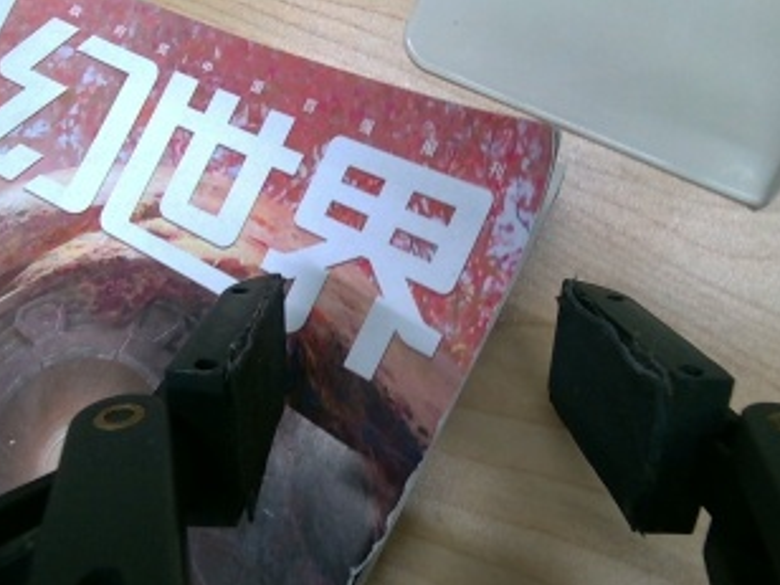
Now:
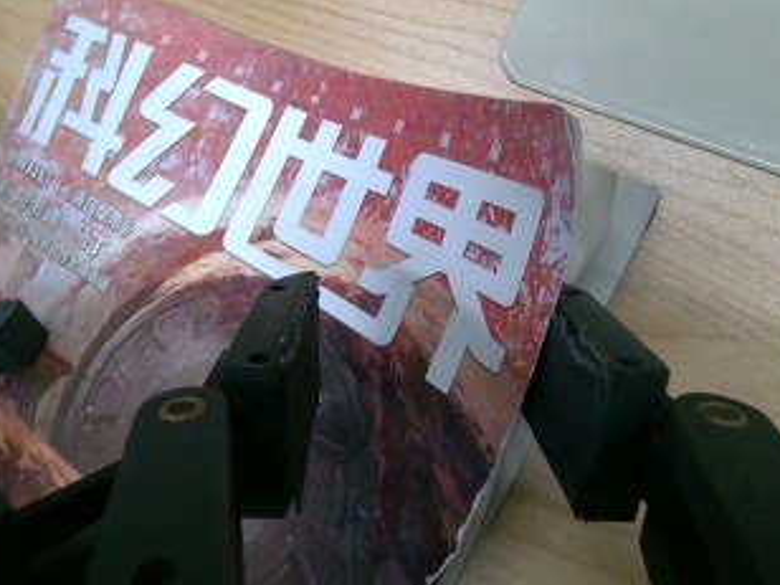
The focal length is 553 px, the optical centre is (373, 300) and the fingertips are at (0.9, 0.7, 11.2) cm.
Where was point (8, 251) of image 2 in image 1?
out of view
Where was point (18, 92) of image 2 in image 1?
out of view
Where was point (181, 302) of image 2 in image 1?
[49, 289]
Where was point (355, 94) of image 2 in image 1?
[256, 66]
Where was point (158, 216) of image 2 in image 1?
[21, 190]
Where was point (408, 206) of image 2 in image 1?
[322, 188]
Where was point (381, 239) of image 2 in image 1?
[288, 220]
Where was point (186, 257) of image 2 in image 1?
[55, 237]
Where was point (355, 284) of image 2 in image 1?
[257, 267]
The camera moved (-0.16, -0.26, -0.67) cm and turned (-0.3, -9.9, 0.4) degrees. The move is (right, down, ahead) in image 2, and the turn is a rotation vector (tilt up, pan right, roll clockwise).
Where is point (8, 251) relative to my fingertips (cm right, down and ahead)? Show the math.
Match in image 1: out of view, so can't triangulate
Estimated depth ≈ 16.8 cm
Right of the camera = (x - centre x) * depth / focal length = (8 - 373) * 16.8 / 553 = -11.1 cm
Down from the camera = (y - centre y) * depth / focal length = (251 - 300) * 16.8 / 553 = -1.5 cm
From the fingertips = (right, down, depth) - fingertips = (-11.1, -1.5, 16.8) - (0.9, 0.7, 11.2) = (-12.0, -2.2, 5.6) cm
Between the fingers? no
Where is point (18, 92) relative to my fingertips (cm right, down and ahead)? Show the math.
Match in image 1: out of view, so can't triangulate
Estimated depth ≈ 17.3 cm
Right of the camera = (x - centre x) * depth / focal length = (18 - 373) * 17.3 / 553 = -11.1 cm
Down from the camera = (y - centre y) * depth / focal length = (92 - 300) * 17.3 / 553 = -6.5 cm
From the fingertips = (right, down, depth) - fingertips = (-11.1, -6.5, 17.3) - (0.9, 0.7, 11.2) = (-12.0, -7.2, 6.1) cm
Between the fingers? no
